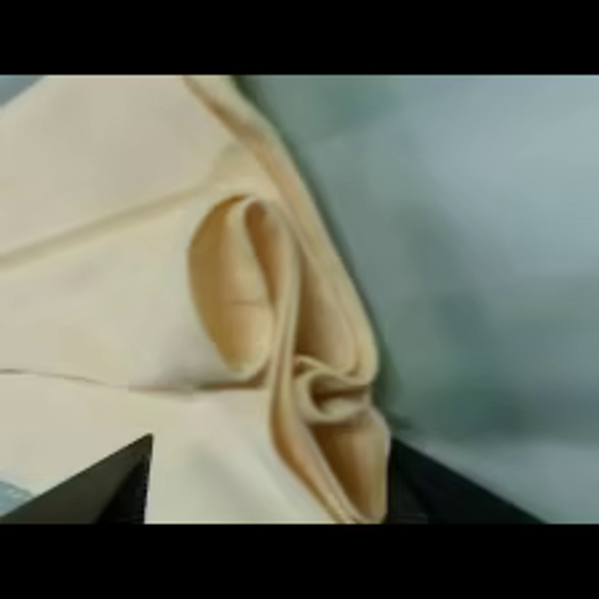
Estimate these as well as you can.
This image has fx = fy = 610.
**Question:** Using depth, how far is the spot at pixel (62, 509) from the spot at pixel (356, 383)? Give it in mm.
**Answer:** about 88 mm

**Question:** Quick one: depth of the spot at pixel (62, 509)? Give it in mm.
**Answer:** about 138 mm

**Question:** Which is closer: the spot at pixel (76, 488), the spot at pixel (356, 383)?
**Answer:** the spot at pixel (76, 488)

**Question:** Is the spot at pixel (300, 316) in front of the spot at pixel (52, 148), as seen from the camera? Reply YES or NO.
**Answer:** YES

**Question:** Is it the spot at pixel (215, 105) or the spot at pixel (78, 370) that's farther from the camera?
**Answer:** the spot at pixel (78, 370)

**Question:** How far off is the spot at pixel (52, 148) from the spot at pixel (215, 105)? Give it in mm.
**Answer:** about 80 mm

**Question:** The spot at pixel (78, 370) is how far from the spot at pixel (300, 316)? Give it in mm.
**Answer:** about 128 mm

